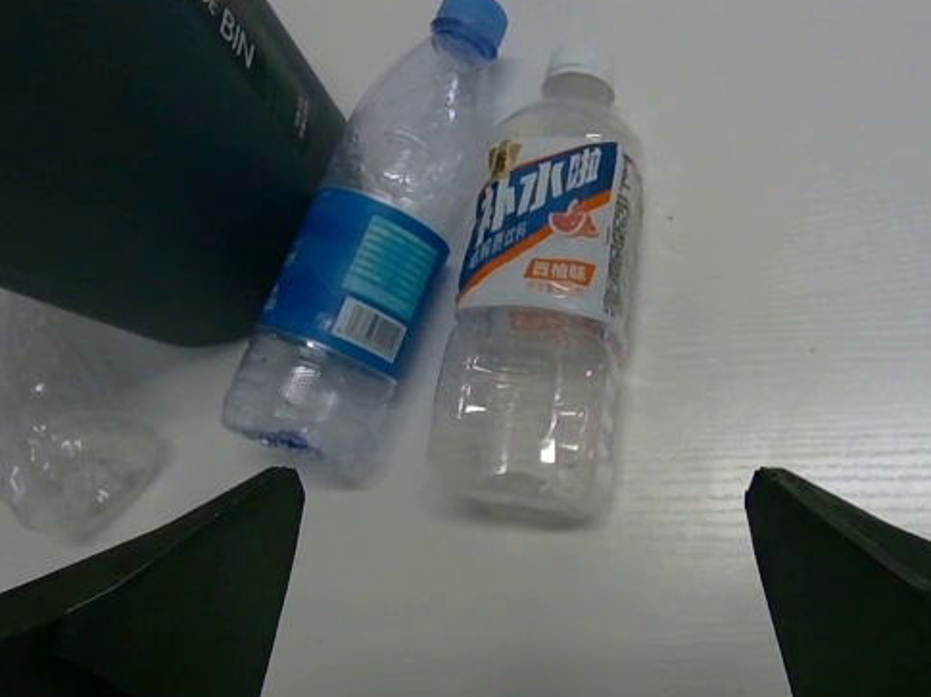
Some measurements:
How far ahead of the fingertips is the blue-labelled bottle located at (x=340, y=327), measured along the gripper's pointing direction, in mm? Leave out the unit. 130
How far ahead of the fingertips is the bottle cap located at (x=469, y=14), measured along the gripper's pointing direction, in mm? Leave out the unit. 263
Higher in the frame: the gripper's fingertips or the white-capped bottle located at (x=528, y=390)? the white-capped bottle located at (x=528, y=390)
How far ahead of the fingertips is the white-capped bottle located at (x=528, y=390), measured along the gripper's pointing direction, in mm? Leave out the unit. 95
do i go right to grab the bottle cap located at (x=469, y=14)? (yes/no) no
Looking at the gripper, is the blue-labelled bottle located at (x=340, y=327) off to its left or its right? left
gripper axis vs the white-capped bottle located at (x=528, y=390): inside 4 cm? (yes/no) no
